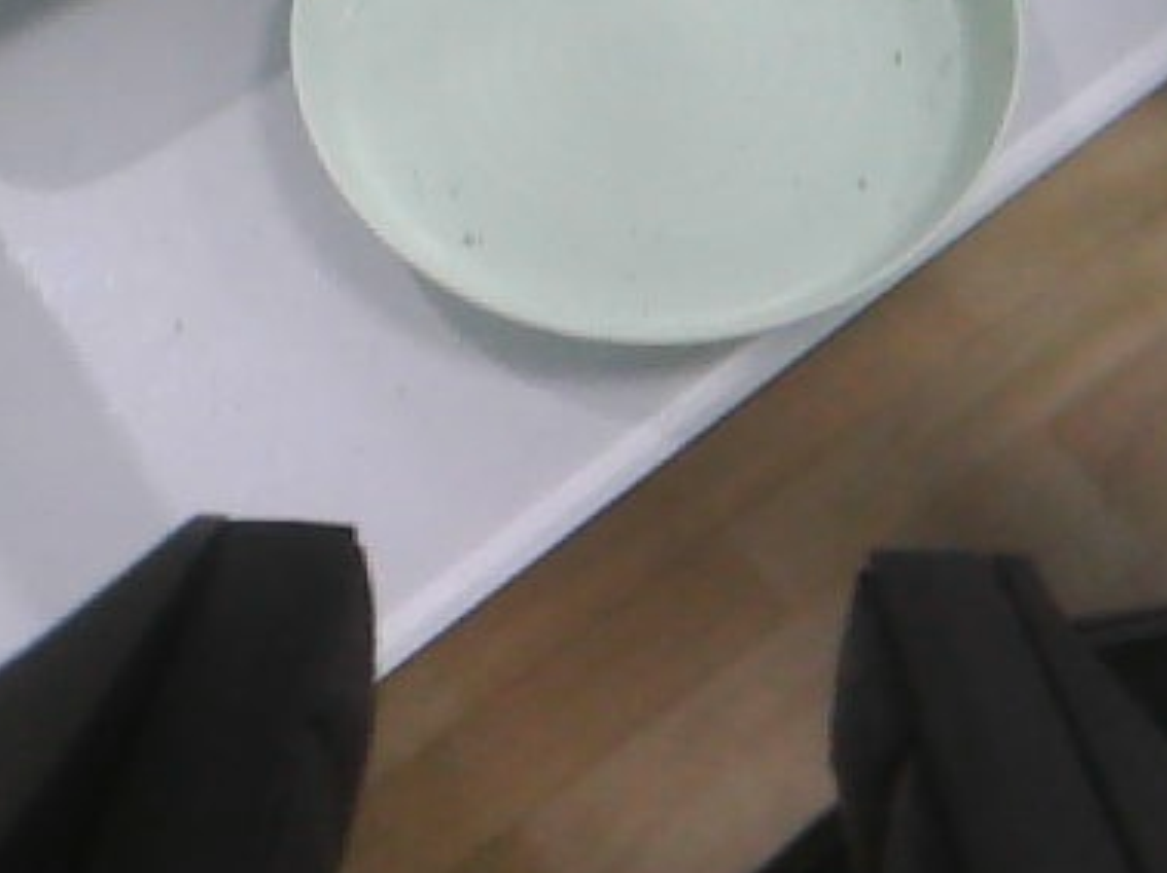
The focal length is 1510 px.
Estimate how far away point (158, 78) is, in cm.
40.5
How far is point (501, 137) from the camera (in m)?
0.391
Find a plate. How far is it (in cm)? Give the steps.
Location: (656, 20)
Endpoints: (294, 44), (1017, 44)
Size in pixels = 1017 − 294 = 723 px
True size ≈ 18.4 cm
Depth = focal length × true size / size in pixels = 1510 × 18.4 / 723 = 38.4 cm
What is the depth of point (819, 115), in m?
0.392
